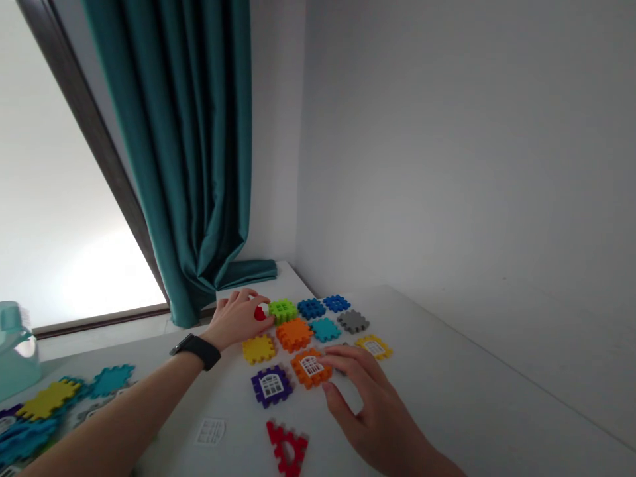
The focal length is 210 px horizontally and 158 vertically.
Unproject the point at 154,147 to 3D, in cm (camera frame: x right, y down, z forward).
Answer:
(-46.2, -34.5, 51.5)

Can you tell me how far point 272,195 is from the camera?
993mm

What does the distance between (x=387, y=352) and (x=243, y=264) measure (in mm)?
870

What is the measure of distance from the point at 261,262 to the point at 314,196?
552mm

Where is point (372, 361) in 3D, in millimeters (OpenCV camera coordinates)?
(62, 192, 258)

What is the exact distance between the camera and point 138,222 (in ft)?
2.42

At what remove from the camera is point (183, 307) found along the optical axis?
932mm

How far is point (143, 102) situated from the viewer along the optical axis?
1.488ft

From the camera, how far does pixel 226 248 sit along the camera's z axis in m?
0.97

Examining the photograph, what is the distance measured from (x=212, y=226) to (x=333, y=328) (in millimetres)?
592

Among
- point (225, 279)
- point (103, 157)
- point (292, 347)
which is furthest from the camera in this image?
point (225, 279)

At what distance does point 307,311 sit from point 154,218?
2.063 feet

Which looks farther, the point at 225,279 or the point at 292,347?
the point at 225,279

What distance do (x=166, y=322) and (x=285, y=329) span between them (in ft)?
4.18

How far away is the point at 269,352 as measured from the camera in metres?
0.36

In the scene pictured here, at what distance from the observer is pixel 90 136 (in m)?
0.53

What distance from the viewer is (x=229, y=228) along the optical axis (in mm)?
889

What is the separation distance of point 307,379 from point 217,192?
26.58 inches

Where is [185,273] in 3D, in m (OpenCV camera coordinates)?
(-0.585, 0.205, 0.835)

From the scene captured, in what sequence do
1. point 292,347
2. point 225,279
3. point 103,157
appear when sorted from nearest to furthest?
point 292,347, point 103,157, point 225,279

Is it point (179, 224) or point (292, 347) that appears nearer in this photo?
point (292, 347)

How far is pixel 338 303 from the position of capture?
517 mm
